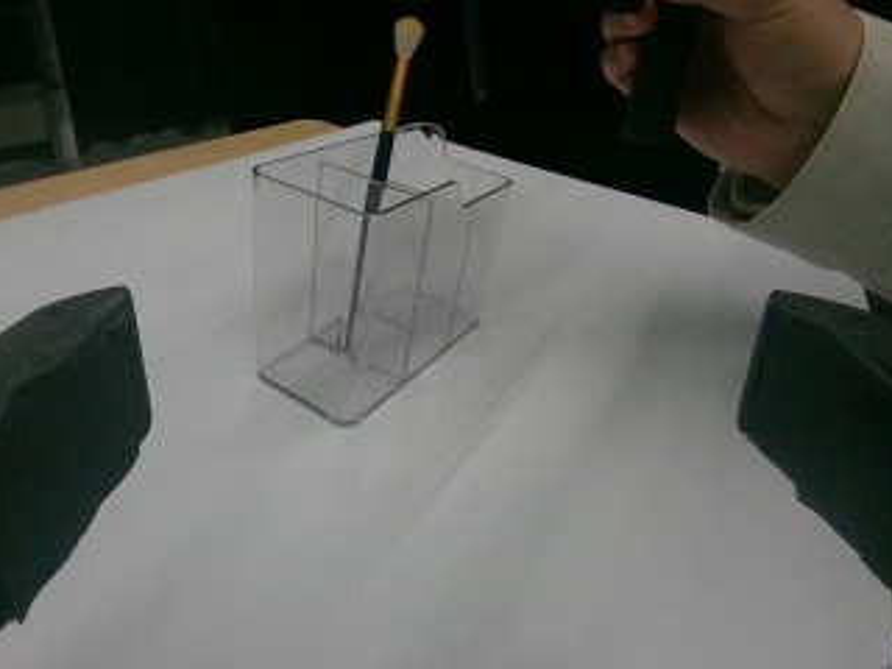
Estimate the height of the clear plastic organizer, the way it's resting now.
Its top is 10.0 centimeters up.
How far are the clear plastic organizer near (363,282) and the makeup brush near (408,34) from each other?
About 13.5 centimeters, straight-line.
